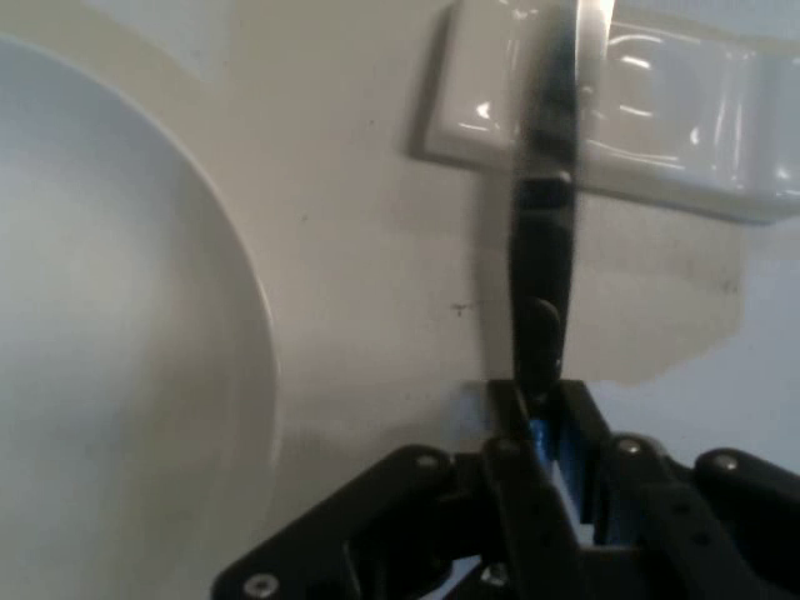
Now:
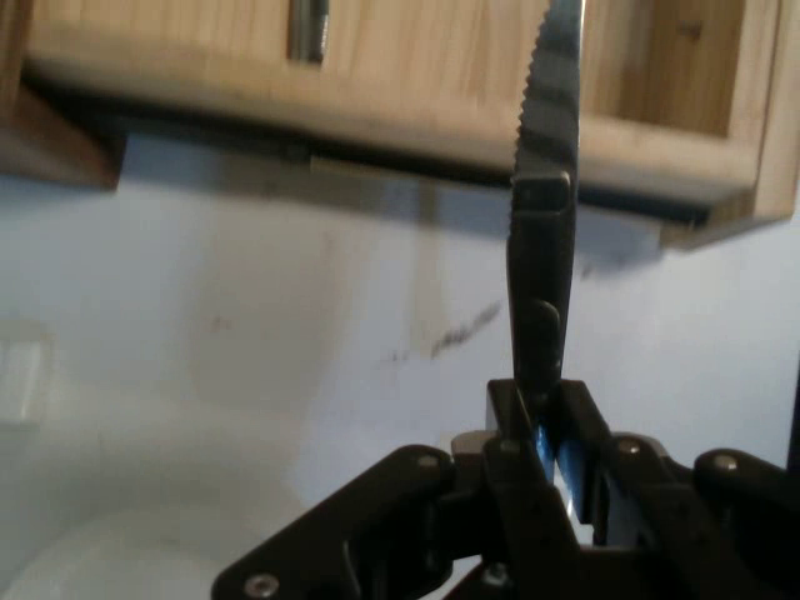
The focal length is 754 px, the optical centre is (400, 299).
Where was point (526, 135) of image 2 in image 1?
moved
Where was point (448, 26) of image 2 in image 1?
out of view
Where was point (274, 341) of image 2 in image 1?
out of view
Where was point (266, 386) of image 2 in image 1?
out of view
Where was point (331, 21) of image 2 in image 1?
out of view
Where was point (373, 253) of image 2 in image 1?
out of view
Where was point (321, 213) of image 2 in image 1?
out of view
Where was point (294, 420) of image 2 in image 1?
out of view
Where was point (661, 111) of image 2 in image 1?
out of view
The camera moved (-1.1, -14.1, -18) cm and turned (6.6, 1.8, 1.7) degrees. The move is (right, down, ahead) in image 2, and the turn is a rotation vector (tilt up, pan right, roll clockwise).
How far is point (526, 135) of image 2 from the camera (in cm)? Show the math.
Match in image 1: it moved, so can't triangulate
Depth ≈ 16.1 cm
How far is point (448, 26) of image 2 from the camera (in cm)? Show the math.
Match in image 1: out of view, so can't triangulate
Depth ≈ 40.2 cm
